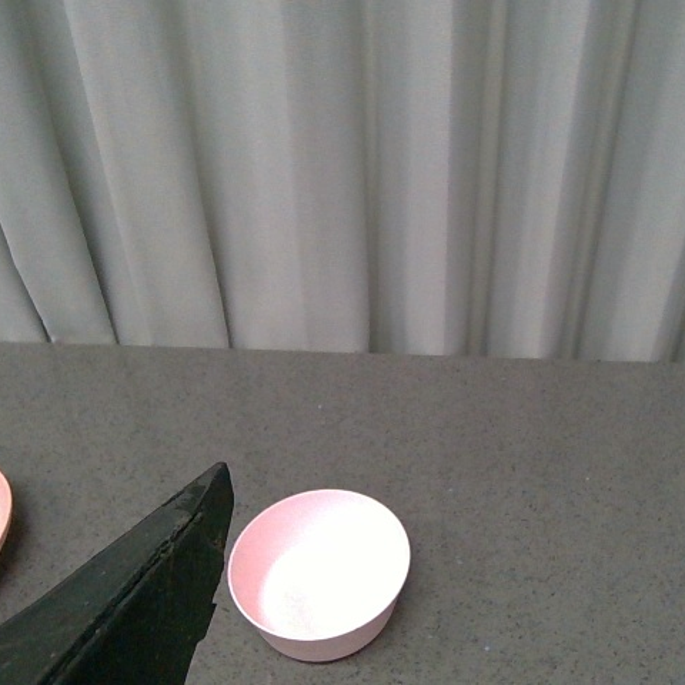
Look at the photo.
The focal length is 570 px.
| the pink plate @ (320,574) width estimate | 11.7 centimeters. |
